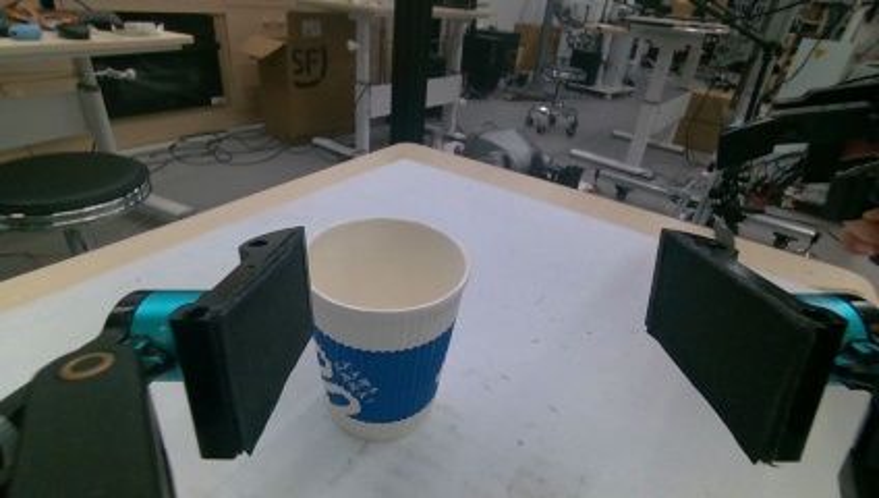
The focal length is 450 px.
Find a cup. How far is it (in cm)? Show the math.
Position in the image: (388, 272)
Edges: (388, 218), (388, 438)
Size in pixels = 438 - 218 = 220 px
Physical size ~ 11.0 cm
Distance = focal length * physical size / size in pixels = 450 * 11.0 / 220 = 22.5 cm
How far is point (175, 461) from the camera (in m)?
0.207
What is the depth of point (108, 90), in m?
2.112
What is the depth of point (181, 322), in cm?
6.4
